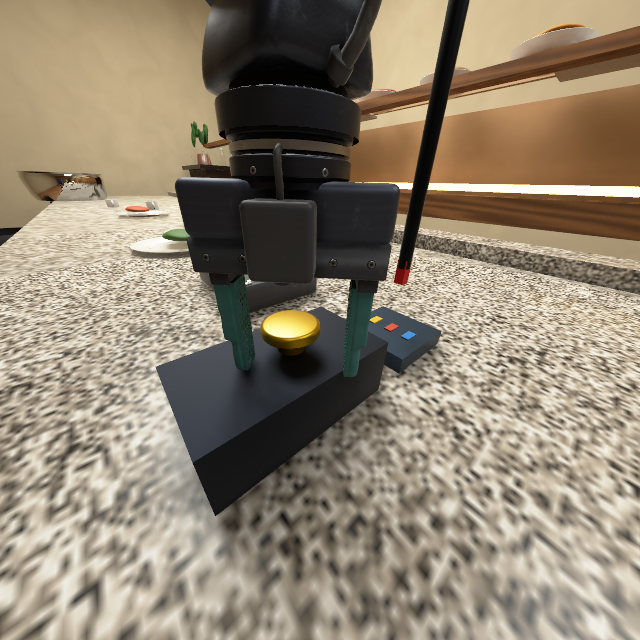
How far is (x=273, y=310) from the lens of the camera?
421 millimetres

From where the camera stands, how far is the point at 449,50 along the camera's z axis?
19.5 cm

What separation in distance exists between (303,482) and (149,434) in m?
0.14

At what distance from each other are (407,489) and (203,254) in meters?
0.21

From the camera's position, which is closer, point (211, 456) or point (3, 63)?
point (211, 456)

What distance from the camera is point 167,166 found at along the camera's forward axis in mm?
3645

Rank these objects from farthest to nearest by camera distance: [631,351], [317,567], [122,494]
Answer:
[631,351], [122,494], [317,567]

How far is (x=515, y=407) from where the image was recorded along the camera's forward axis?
0.810 feet

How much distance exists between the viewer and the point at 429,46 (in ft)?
7.71

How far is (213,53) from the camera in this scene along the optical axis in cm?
9.7

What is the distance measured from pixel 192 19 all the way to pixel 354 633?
18.219 ft

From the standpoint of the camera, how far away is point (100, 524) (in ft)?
0.51

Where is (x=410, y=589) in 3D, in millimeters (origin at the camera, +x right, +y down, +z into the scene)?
(51, 152, 133)

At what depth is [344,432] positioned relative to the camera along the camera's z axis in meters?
0.22

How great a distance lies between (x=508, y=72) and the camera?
877mm

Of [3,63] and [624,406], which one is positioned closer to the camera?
[624,406]

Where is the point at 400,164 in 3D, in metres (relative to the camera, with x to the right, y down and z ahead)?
(0.574, -1.110, 1.684)

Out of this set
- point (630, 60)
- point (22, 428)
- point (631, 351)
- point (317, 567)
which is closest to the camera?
point (317, 567)

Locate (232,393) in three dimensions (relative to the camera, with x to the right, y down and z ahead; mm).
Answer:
(-63, 53, 170)

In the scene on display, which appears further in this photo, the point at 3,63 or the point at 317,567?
the point at 3,63

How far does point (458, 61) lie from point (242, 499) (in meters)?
3.56

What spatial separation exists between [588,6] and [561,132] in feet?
5.22

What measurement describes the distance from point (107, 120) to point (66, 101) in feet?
1.20
